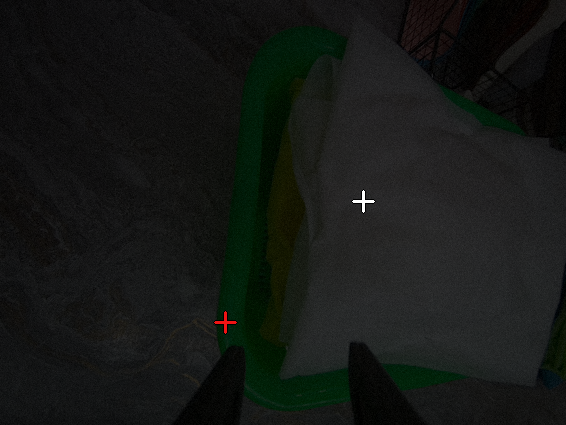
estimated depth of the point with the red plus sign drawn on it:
153 mm.
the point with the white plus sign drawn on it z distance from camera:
153 mm.
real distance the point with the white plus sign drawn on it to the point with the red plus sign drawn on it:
115 mm.
